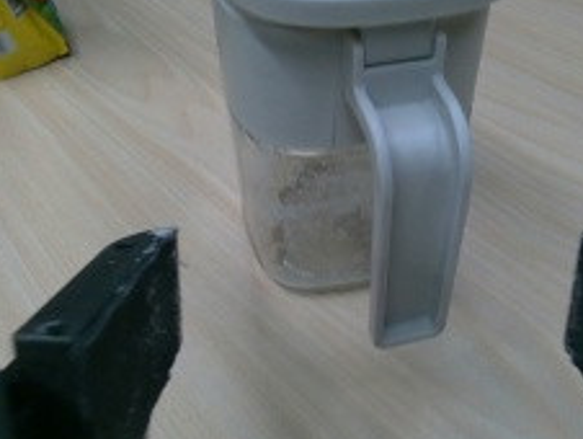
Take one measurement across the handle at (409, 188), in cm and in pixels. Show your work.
True size ~ 2.1 cm
Opposite edges: (376, 192), (469, 183)
Size in the image = sqrt((469 - 376)**2 + (192 - 183)**2) = 93 px
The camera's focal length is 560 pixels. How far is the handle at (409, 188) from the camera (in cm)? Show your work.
Depth = focal length * true size / size in the image = 560 * 2.1 / 93 = 12.6 cm
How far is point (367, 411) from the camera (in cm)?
17.1
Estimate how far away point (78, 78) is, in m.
0.299
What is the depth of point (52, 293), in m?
0.202
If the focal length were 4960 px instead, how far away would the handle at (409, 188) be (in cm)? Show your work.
Depth = focal length * true size / size in the image = 4960 * 2.1 / 93 = 112.0 cm
